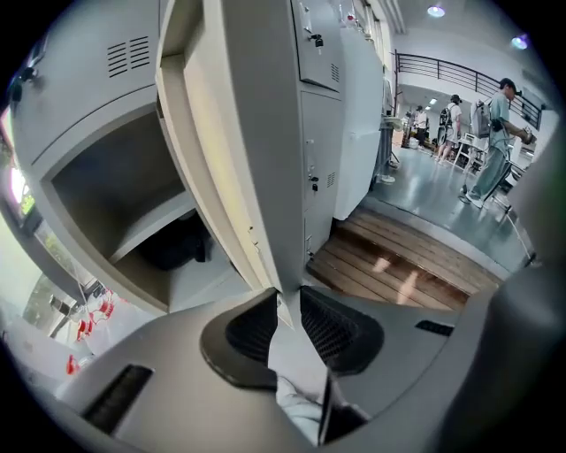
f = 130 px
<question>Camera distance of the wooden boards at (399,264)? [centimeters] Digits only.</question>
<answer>65.2</answer>
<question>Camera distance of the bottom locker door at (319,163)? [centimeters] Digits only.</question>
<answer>47.7</answer>
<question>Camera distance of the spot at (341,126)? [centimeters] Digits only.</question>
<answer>47.8</answer>
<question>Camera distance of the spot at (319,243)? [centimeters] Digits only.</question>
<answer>83.8</answer>
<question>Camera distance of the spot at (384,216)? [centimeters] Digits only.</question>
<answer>87.7</answer>
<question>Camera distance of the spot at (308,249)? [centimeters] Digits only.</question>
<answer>73.6</answer>
